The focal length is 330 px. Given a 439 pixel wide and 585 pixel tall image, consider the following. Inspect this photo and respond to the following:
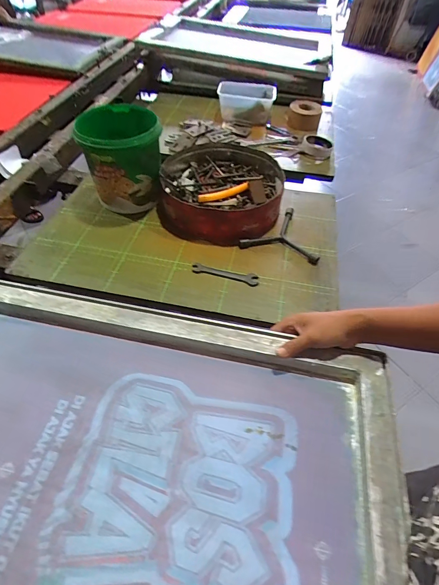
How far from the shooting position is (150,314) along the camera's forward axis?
0.512 metres

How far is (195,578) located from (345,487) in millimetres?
192

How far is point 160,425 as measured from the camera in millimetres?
429

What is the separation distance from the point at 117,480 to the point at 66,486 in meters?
0.058

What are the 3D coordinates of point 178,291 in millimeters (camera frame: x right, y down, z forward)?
(-73, -3, 580)

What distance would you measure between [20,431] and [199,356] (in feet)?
0.817

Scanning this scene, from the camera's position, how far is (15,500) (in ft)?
1.224

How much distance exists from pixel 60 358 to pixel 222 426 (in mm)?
253

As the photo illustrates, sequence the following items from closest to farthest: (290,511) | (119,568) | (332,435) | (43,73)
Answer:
(119,568)
(290,511)
(332,435)
(43,73)

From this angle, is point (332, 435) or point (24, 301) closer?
point (332, 435)

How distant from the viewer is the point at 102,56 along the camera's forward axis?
1216 mm

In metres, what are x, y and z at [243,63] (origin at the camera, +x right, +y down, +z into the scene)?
(0.075, -0.723, 1.040)

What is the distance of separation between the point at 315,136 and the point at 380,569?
0.928 metres

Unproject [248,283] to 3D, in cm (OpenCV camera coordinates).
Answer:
(5.2, -1.5, 59.9)

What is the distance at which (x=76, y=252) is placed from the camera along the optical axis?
0.631 meters

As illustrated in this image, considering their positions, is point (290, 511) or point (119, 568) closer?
point (119, 568)

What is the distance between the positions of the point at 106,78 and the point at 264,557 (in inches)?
60.67

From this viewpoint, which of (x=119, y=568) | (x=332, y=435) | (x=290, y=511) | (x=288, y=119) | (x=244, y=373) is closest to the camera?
(x=119, y=568)

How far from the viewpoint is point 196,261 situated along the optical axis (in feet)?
2.035

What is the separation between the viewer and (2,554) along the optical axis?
0.343 meters

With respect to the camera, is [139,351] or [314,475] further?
[139,351]

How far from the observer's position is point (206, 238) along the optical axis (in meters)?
0.661

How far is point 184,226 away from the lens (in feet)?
2.136
